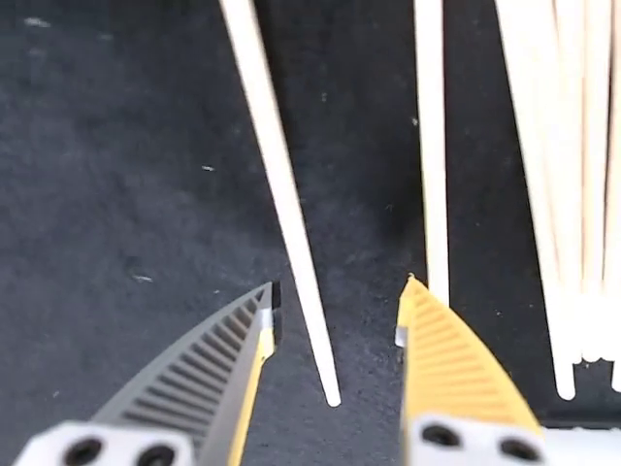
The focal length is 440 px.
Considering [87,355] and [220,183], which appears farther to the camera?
[87,355]

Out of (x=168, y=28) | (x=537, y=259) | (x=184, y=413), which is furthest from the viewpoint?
(x=537, y=259)

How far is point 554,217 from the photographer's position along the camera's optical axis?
12.8cm

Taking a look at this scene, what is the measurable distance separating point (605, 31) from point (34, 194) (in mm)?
155

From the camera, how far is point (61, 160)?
0.123 metres

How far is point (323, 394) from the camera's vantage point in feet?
0.550

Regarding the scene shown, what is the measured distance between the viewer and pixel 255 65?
11.1 cm

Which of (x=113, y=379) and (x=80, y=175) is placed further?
(x=113, y=379)

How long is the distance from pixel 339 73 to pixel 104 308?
0.106 m

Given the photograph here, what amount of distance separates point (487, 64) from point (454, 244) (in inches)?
2.08

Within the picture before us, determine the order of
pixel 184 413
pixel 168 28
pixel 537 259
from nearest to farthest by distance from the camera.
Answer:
pixel 184 413 < pixel 168 28 < pixel 537 259

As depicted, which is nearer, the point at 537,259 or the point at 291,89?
the point at 291,89

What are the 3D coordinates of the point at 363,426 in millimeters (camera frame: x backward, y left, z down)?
(-176, -25, 79)

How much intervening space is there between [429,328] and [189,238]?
0.074 meters

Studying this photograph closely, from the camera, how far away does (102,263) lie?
0.139 m

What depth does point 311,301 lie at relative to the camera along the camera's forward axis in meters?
0.146

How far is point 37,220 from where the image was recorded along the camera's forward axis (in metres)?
0.132

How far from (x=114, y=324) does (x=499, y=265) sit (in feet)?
0.421

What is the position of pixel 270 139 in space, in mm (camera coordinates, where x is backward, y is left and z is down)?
(-120, 8, -24)

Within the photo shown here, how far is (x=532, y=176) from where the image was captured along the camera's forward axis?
124 mm

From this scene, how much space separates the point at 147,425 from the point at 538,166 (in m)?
0.114

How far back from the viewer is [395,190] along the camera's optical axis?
0.424 ft

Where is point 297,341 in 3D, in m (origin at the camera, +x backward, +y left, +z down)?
(-0.155, 0.001, 0.040)
